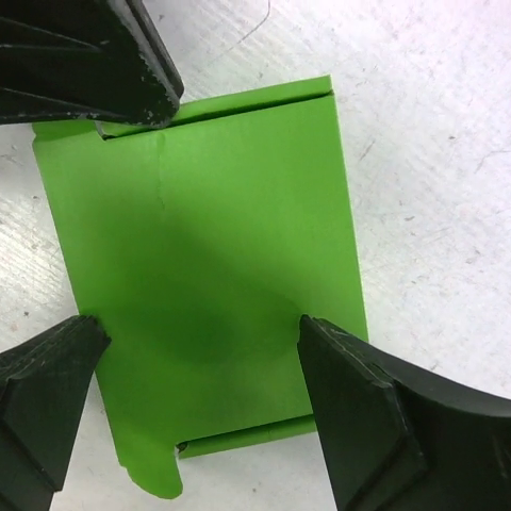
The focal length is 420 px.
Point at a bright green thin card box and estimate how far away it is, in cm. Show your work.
Pixel: (205, 229)
Opposite edges: (181, 108), (237, 445)
Apparent span = √((237 − 181)² + (445 − 108)²) = 342 px
True span ≈ 12.9 cm
Depth = focal length × true span / apparent span = 420 × 12.9 / 342 = 15.8 cm
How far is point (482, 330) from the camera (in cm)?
19.5
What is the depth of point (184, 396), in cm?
15.6
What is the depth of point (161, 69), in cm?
12.4
